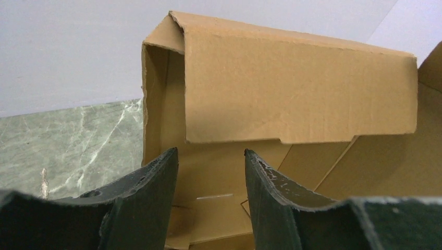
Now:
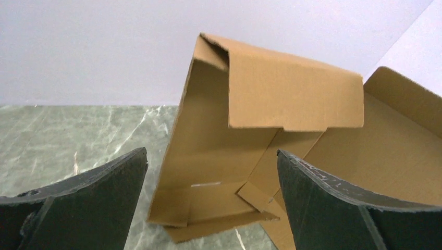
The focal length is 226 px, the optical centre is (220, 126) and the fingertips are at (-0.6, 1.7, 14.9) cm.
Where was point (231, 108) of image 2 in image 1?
[189, 116]
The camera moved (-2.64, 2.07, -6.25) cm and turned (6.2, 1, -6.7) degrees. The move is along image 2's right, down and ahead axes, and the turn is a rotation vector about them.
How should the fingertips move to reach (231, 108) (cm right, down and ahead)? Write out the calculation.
In image 1: (189, 116)
Lens distortion: small
With the camera's turn undone = (189, 116) rotated by (-6.2, -1, 6.7) degrees = (185, 137)
Disparity in x = 185 − 231 = -46 px
Pixels from centre = 185 − 220 = -35 px
Depth = (focal length × move right − pixels from centre × move ahead) / disparity = (226 × (-2.64) − (-35) × (-6.25)) / (-46) = (-596.64 − 218.75) / (-46) = -815.39 / (-46) = 17.7 cm
Right of the camera = (x − centre x) × depth / focal length = (231 − 220) × 17.7 / 226 = 0.9 cm
Down from the camera = (y − centre y) × depth / focal length = (108 − 126) × 17.7 / 226 = -1.4 cm
From the fingertips = (right, down, depth) − fingertips = (0.9, -1.4, 17.7) − (-0.6, 1.7, 14.9) = (1.5, -3.1, 2.8) cm
Between the fingers? no
